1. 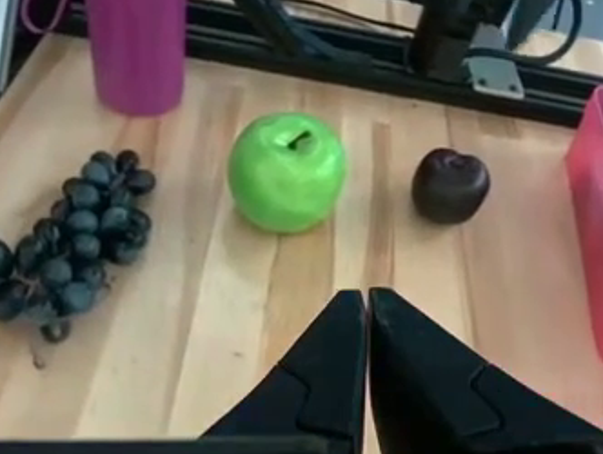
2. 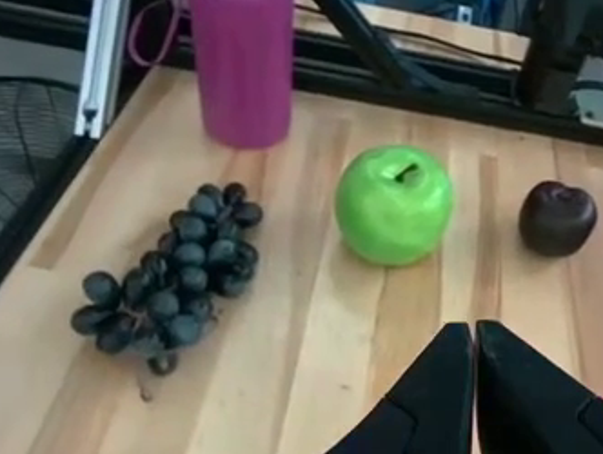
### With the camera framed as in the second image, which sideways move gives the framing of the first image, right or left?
Right

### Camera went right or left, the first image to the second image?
Left

